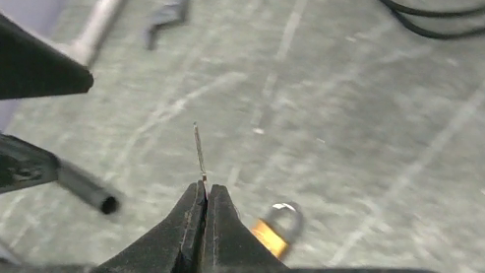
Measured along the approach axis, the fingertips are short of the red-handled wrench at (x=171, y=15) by 391 mm.
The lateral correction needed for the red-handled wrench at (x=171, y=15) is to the left.
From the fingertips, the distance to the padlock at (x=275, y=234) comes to 238 mm.
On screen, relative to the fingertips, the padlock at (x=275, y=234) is lower.
